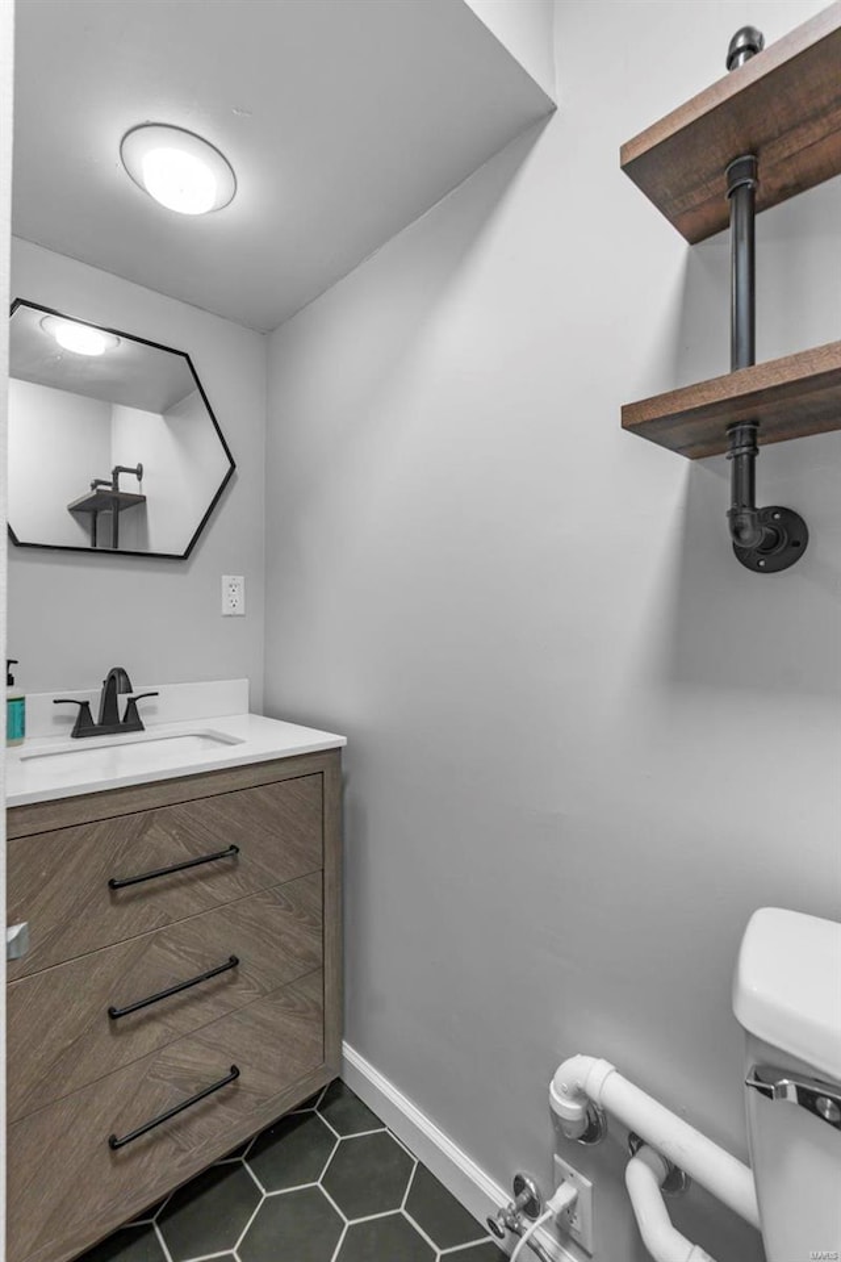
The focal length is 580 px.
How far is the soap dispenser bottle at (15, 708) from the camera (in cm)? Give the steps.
Edges: (16, 660), (15, 746)
Actual size ~ 21.9 cm
Size in pixels = sqrt((16 - 15)**2 + (746 - 660)**2) = 86 px
Depth = focal length * actual size / size in pixels = 580 * 21.9 / 86 = 147.7 cm
